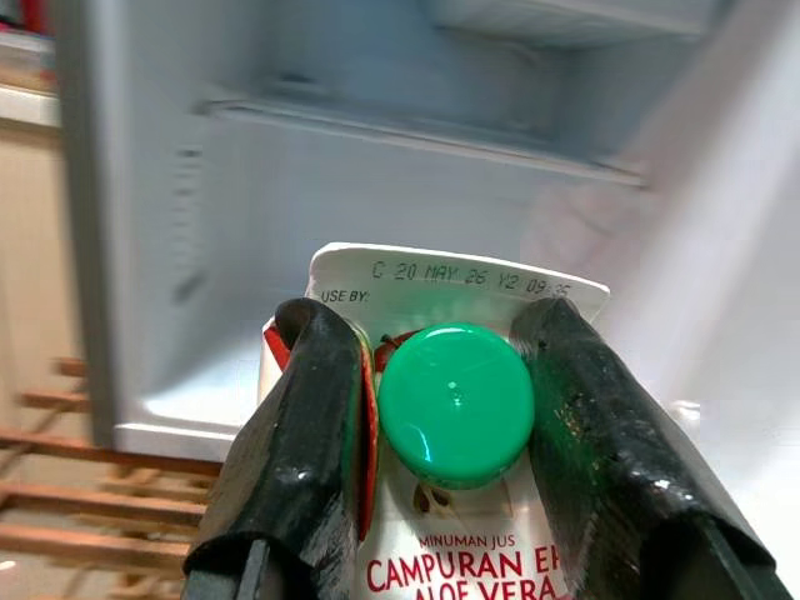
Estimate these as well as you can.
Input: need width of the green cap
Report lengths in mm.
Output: 26 millimeters.
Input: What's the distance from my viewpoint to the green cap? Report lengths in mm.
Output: 82 millimeters.
